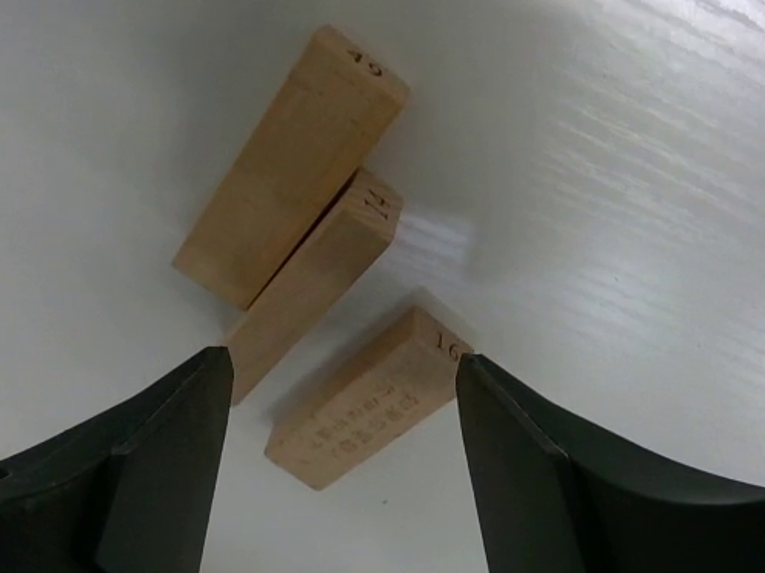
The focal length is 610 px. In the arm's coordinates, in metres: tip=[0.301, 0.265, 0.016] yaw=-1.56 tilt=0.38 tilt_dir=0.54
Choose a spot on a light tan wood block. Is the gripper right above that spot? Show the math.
Light tan wood block: pixel (340, 99)
Where the gripper would land: (360, 296)
Error right in the image ≈ -0.002 m
Error up in the image ≈ 0.061 m
Image right, in the arm's axes = (cos(yaw), sin(yaw)) = (cos(-1.56), sin(-1.56)) = (0.011, -1.000)
Image up, in the arm's axes = (-sin(yaw), cos(yaw)) = (1.000, 0.011)
Move = error right × image right + error up × image up = -0.002 × (0.011, -1.000) + 0.061 × (1.000, 0.011) = (0.061, 0.003) m
New position = tip + move = (0.301, 0.265) + (0.061, 0.003) = (0.362, 0.268) m
Distance to move = √(0.061² + 0.003²) = 0.061 m
Lined up (within 0.02 m)? 0.061 ≥ 0.02, so no
